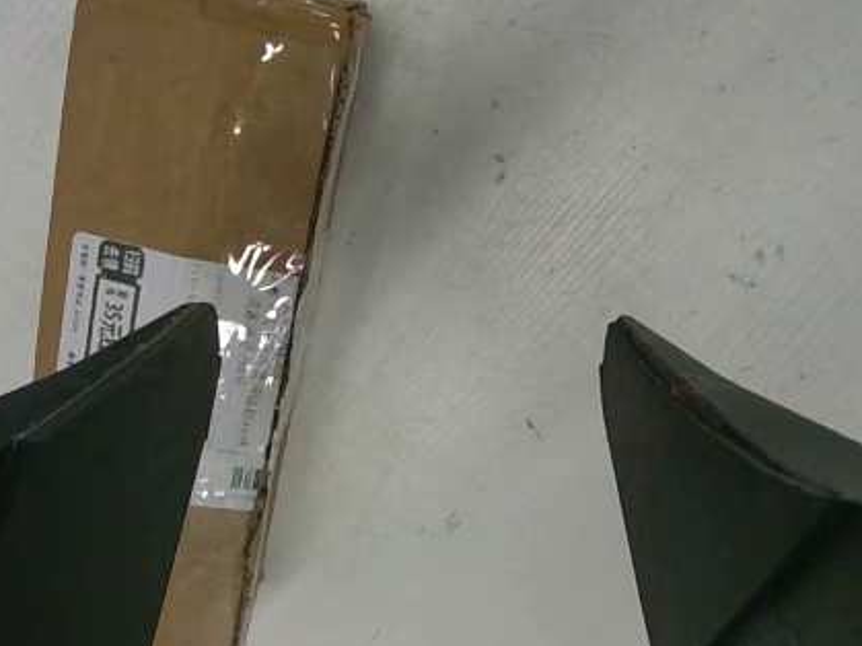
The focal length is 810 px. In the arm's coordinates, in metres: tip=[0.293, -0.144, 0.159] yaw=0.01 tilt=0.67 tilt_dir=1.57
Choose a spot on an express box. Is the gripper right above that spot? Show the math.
Express box: at (182, 229)
Spot straight below the gripper: (421, 200)
Error right in the picture ≈ -0.062 m
Error up in the picture ≈ 0.005 m (measured in the arm's xy plane; from this camera angle, the point appears below the landing spot)
Picture right, in the arm's axes = (cos(yaw), sin(yaw)) = (cos(0.01), sin(0.01)) = (1.000, 0.010)
Picture up, in the arm's axes = (-sin(yaw), cos(yaw)) = (-0.010, 1.000)
Move = error right · picture right + error up · picture up = -0.062 · (1.000, 0.010) + 0.005 · (-0.010, 1.000) = (-0.062, 0.004) m
New position = tip + move = (0.293, -0.144) + (-0.062, 0.004) = (0.231, -0.140) m
Distance to move = √((-0.062)² + 0.004²) = 0.062 m
Lined up (within 0.02 m)? 0.062 ≥ 0.02, so no
